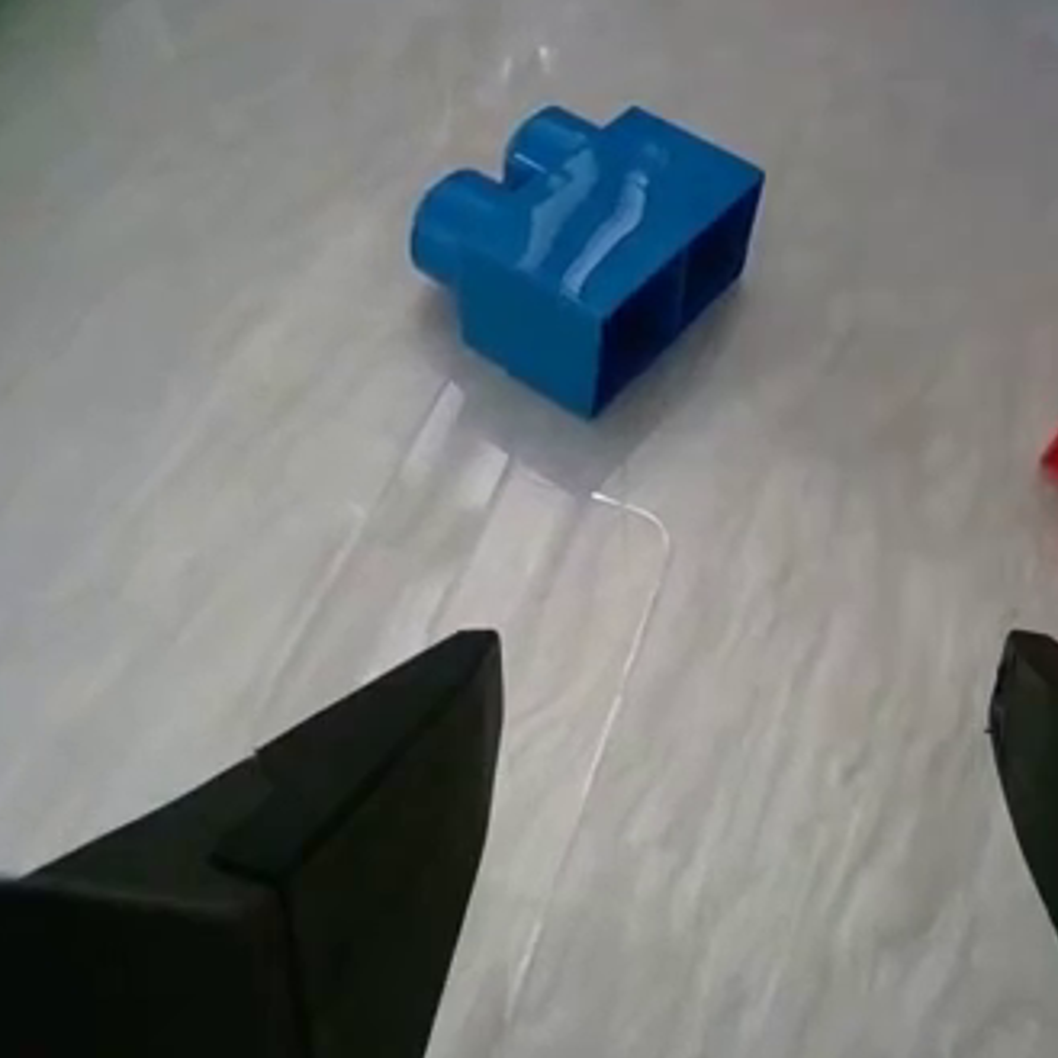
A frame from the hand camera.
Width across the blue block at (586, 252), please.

6.8 centimeters

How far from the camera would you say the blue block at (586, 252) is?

21.0 centimeters

